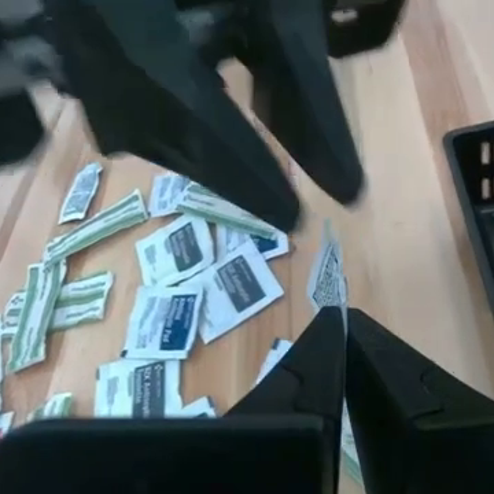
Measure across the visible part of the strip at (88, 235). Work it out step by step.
Physical size ≈ 8.8 cm
Endpoints: (45, 262), (143, 202)
Size in the image = sqrt((143 - 45)^2 + (262 - 202)^2) = 115 px
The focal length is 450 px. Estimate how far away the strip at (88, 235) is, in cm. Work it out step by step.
Depth = focal length * physical size / size in the image = 450 * 8.8 / 115 = 34.4 cm
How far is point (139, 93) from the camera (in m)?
0.120
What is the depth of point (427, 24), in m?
0.369
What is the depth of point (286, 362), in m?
0.076
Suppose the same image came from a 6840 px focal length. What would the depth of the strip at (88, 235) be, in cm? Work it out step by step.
Depth = focal length * physical size / size in the image = 6840 * 8.8 / 115 = 523.4 cm
